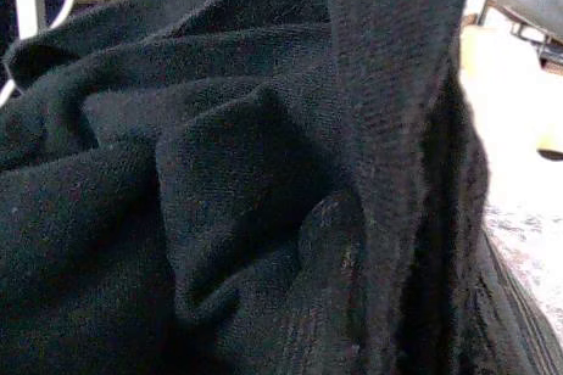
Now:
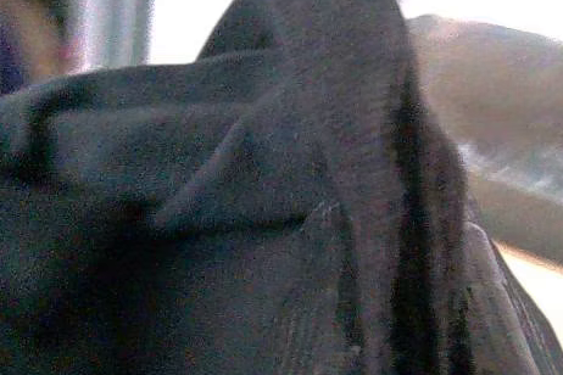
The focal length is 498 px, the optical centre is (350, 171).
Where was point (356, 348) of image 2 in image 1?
on the gripper
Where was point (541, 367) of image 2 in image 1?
on the gripper
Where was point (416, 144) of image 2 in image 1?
on the gripper
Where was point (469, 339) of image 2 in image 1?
on the gripper
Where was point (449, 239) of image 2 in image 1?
on the gripper
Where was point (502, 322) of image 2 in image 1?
on the gripper
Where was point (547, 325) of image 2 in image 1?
on the gripper
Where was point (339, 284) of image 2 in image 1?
on the gripper
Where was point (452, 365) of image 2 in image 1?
on the gripper
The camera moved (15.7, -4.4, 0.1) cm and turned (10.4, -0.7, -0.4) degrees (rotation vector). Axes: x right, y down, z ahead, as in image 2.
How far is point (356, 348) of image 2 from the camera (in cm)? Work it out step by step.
Match in image 1: it moves with the camera, so can't triangulate
Estimated depth ≈ 6.0 cm
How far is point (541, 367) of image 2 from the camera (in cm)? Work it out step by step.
Match in image 1: it moves with the camera, so can't triangulate
Estimated depth ≈ 6.1 cm
